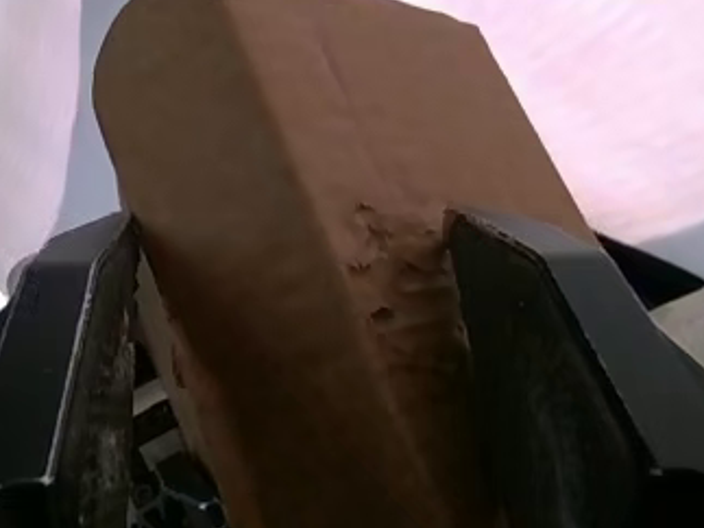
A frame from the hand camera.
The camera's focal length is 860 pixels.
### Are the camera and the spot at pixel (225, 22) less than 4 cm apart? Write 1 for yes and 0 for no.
0

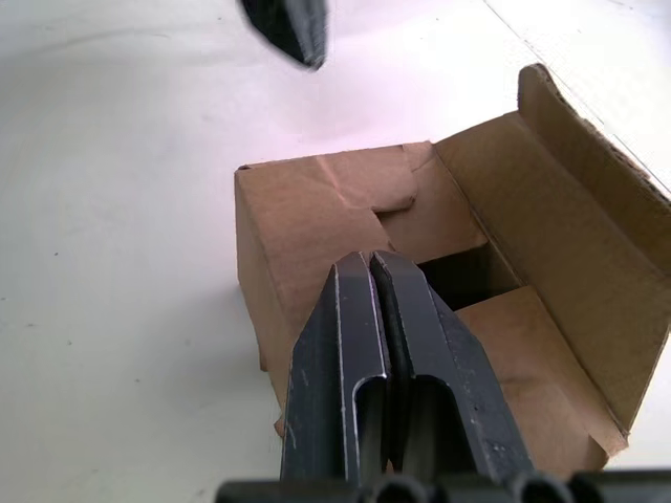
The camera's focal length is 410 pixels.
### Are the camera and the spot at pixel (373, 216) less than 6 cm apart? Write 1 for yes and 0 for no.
0

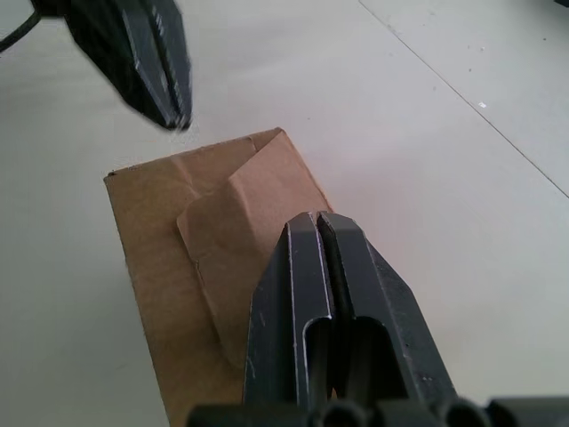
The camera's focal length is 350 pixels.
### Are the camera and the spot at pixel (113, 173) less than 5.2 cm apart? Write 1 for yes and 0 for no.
0

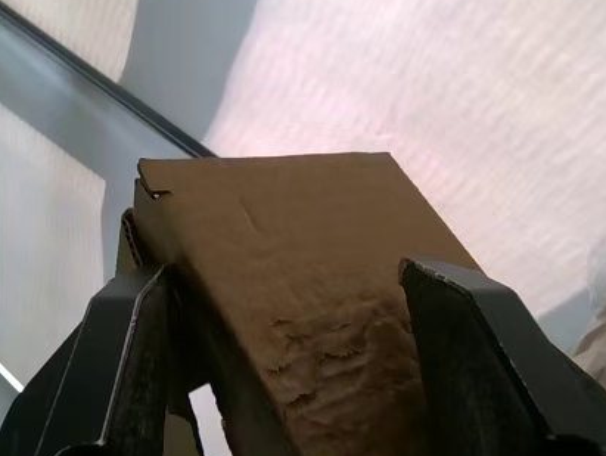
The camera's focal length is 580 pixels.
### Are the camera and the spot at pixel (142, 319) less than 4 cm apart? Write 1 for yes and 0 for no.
0

